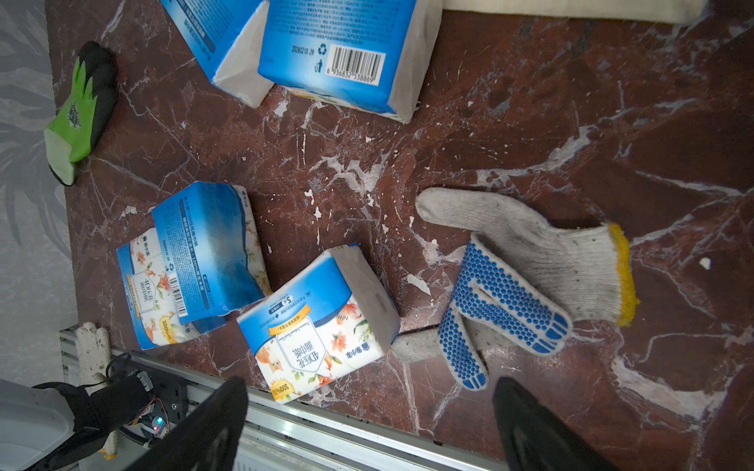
Projected onto the approach axis, the distance from the fingertips to the barcode pack at (192, 265) comes to 175 mm.
In this image, the barcode pack at (192, 265) sits on the gripper's left.
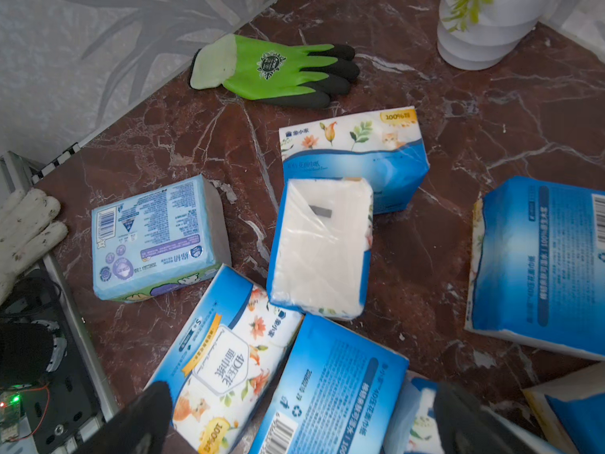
Projected onto the approach axis, the distance from the fingertips to the tissue pack at (159, 234) comes to 192 mm.
In this image, the floral pack at (218, 367) sits on the gripper's left.
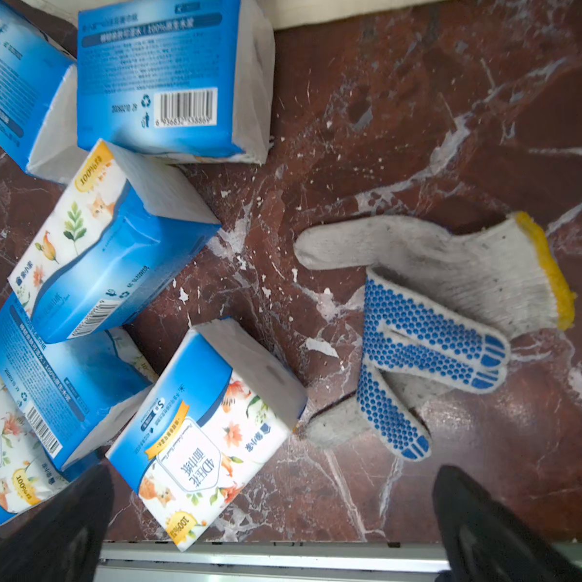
Projected onto the approach axis, the distance from the fingertips to the floral pack at (131, 223) comes to 141 mm.
In this image, the tissue pack at (176, 63) sits on the gripper's left.
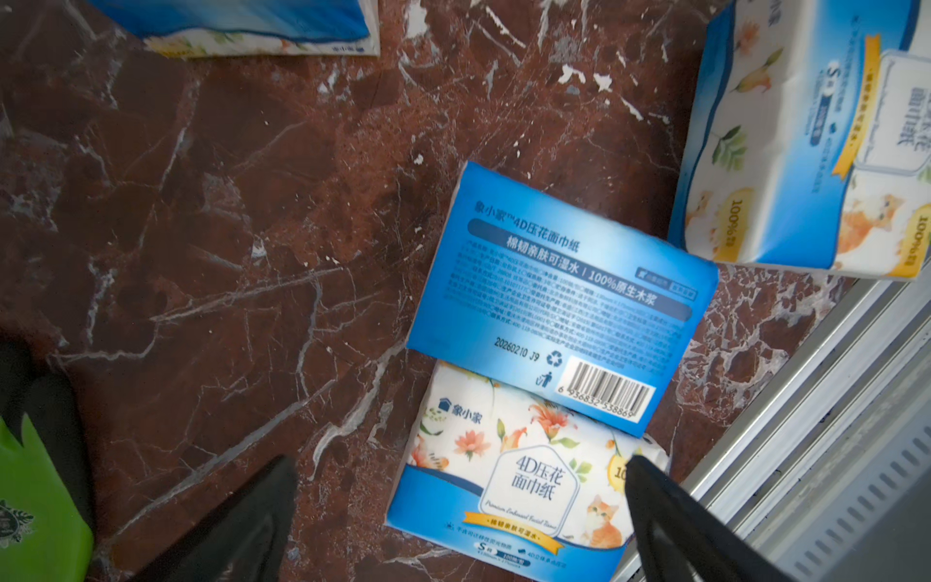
Projected onto the approach axis, the distance from the fingertips to the paler blue tissue pack at (564, 304) comes to 71 mm.
In this image, the paler blue tissue pack at (564, 304) sits on the gripper's right.
